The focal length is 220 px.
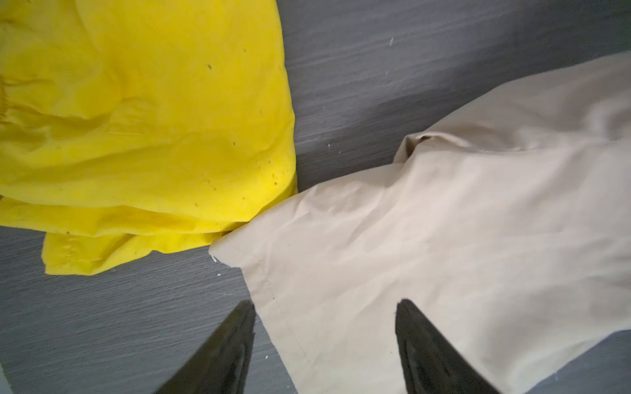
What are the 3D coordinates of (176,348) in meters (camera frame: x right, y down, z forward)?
(-0.157, 0.160, 0.237)

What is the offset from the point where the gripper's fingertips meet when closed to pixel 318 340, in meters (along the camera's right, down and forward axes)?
(-0.003, 0.094, 0.132)

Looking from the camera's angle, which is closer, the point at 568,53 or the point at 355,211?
the point at 355,211

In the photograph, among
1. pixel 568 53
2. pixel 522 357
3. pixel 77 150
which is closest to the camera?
pixel 77 150

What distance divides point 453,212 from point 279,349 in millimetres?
213

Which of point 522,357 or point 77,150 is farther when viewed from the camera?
point 522,357

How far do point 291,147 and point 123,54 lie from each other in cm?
15.3

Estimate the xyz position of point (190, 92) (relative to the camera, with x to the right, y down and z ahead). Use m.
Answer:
(-0.114, -0.078, 0.190)

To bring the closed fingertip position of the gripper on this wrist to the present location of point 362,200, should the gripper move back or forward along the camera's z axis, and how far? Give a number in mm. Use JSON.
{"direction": "forward", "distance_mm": 73}

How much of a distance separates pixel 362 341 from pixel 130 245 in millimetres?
238

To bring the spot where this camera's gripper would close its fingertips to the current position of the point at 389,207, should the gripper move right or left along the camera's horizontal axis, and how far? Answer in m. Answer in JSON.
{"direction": "right", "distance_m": 0.053}

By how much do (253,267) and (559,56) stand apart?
1.199 feet

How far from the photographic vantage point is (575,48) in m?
0.223

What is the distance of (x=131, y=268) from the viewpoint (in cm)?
22.5

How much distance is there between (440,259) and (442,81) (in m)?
0.162

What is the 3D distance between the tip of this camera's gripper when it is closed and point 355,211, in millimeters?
88

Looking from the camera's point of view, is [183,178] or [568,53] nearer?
[183,178]

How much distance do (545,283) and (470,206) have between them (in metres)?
0.101

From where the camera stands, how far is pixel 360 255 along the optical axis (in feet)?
0.644

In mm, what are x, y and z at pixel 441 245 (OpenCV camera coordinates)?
(103, 45, 191)

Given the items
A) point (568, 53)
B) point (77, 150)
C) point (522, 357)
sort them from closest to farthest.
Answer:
point (77, 150) → point (522, 357) → point (568, 53)

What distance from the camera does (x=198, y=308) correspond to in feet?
0.765

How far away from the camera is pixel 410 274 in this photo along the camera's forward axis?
20.6 centimetres

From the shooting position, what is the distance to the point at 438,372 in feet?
0.208

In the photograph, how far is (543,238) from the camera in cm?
17.3

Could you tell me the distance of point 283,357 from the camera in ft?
0.772

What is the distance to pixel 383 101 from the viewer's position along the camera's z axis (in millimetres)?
219
